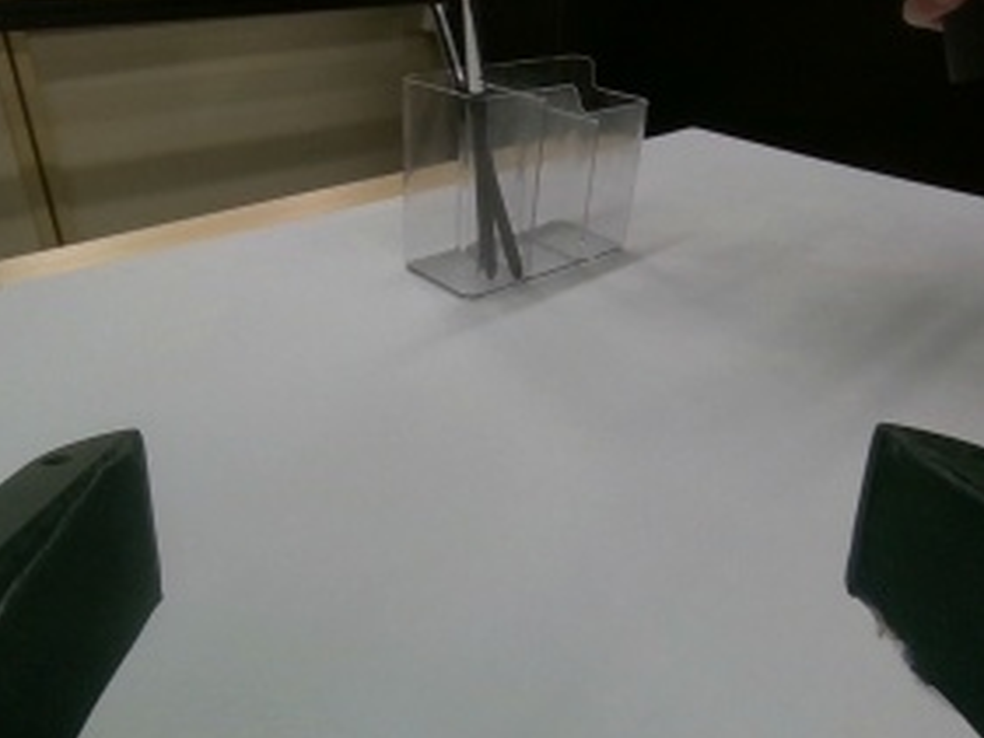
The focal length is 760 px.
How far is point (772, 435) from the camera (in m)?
0.30
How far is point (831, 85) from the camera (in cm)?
105.6
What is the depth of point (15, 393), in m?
0.31
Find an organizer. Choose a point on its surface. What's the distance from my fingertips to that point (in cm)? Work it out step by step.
Where the fingertips would meet: at (493, 460), depth ≈ 11.4 cm
Organizer: at (523, 152), depth ≈ 36.7 cm
Forward = object depth − fingertip depth = 36.7 − 11.4 = 25.3 cm
Right of the fingertips ≈ 3.6 cm
Down from the fingertips ≈ -13.3 cm
Total distance = √(forward² + right² + down²) = √(25.3² + 3.6² + (-13.3)²) = 28.8 cm
